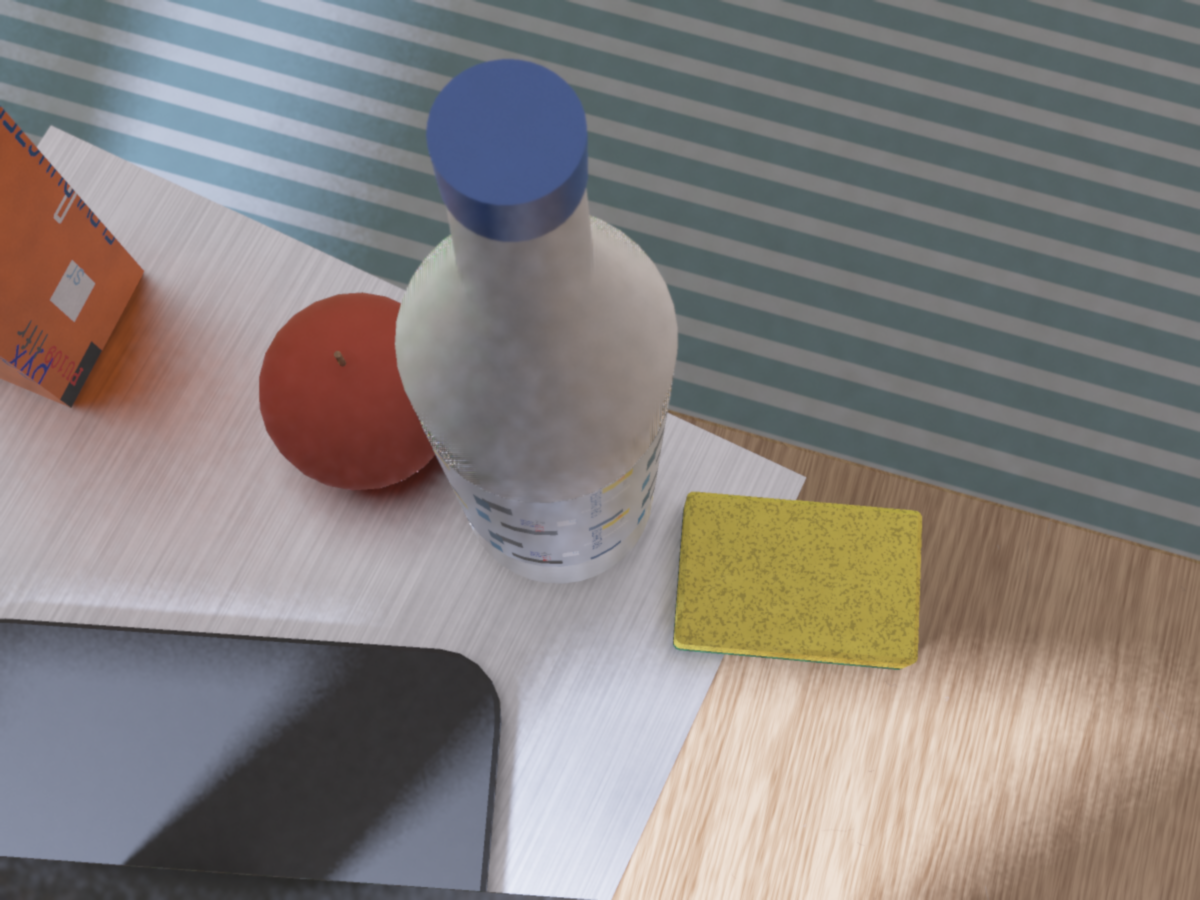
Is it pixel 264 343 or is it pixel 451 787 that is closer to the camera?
pixel 451 787

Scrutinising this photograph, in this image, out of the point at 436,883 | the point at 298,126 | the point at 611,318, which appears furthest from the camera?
the point at 298,126

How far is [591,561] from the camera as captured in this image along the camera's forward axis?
499mm

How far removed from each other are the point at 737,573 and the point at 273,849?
20.0 cm

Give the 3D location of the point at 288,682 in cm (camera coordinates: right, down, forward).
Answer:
(-11.9, 8.9, 51.4)

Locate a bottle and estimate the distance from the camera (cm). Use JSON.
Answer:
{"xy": [535, 333], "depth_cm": 31.1}

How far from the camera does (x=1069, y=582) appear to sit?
534 millimetres

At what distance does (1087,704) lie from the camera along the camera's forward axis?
522 mm

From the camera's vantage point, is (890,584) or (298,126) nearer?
(890,584)

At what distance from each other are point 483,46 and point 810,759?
1267mm

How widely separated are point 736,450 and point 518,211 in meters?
0.31

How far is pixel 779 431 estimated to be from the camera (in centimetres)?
149.0

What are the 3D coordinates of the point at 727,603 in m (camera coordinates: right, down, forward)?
(0.048, 0.058, 0.506)

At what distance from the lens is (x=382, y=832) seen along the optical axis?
0.50 metres

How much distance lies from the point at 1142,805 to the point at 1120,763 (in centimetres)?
1.7

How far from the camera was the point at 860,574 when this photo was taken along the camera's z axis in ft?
1.67

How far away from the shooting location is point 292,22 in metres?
1.62

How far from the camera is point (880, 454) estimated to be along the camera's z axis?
1.48 meters
